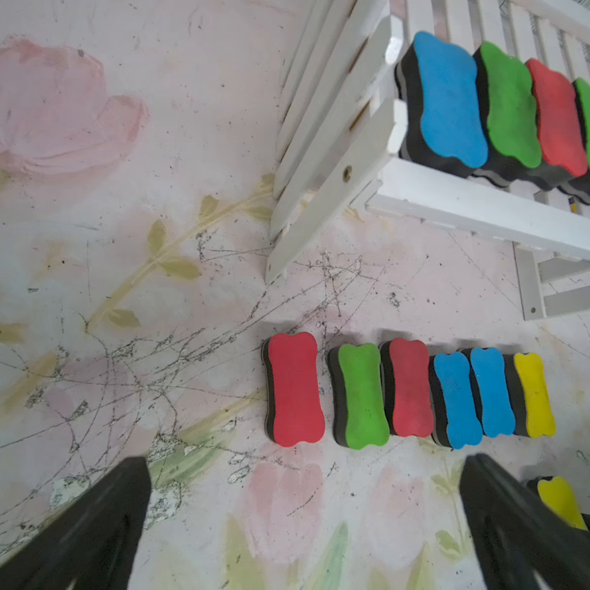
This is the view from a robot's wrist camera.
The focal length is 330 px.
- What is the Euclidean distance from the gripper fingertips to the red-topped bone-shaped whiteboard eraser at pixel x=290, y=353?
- approximately 14.1 centimeters
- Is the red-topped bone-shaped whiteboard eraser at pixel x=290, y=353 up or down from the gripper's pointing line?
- down
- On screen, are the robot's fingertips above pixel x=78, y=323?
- no
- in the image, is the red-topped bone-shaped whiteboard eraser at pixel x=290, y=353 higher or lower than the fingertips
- higher
